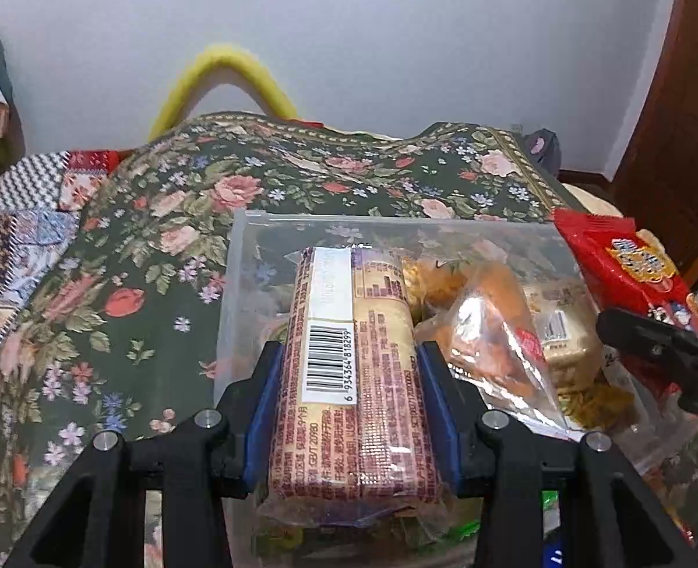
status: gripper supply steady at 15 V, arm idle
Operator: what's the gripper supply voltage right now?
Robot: the gripper supply is at 15 V.
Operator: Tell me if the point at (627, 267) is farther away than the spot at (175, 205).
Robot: No.
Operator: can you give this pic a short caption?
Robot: robot gripper picking from a snack bin
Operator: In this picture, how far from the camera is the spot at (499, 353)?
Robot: 0.122 m.
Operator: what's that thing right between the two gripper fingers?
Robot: a plastic-wrapped pack with a barcode
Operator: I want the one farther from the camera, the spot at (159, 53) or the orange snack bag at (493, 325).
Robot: The spot at (159, 53).
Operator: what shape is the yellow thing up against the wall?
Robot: a curved arch
